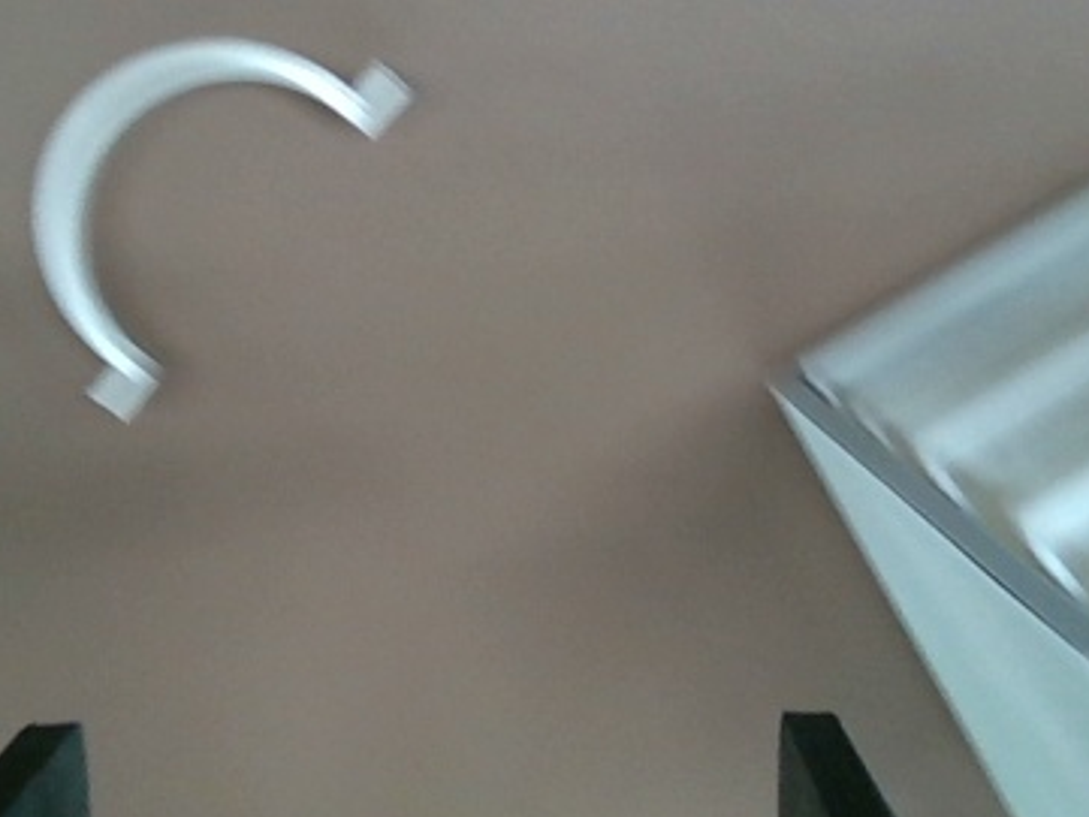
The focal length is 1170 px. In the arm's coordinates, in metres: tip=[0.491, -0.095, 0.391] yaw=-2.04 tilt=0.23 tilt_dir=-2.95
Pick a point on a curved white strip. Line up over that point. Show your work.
Curved white strip: pixel (164, 73)
Going straight down, the gripper lands at: (369, 212)
Gap right in the image ≈ -0.086 m
Gap up in the image ≈ 0.066 m
Image right, in the arm's axes = (cos(yaw), sin(yaw)) = (cos(-2.04), sin(-2.04)) = (-0.452, -0.892)
Image up, in the arm's axes = (-sin(yaw), cos(yaw)) = (0.892, -0.452)
Move = gap right × image right + gap up × image up = -0.086 × (-0.452, -0.892) + 0.066 × (0.892, -0.452) = (0.098, 0.047) m
New position = tip + move = (0.491, -0.095) + (0.098, 0.047) = (0.589, -0.048) m
Length of the move = √(0.098² + 0.047²) = 0.109 m
Lined up to begin with (within 0.02 m)? 0.109 ≥ 0.02, so no
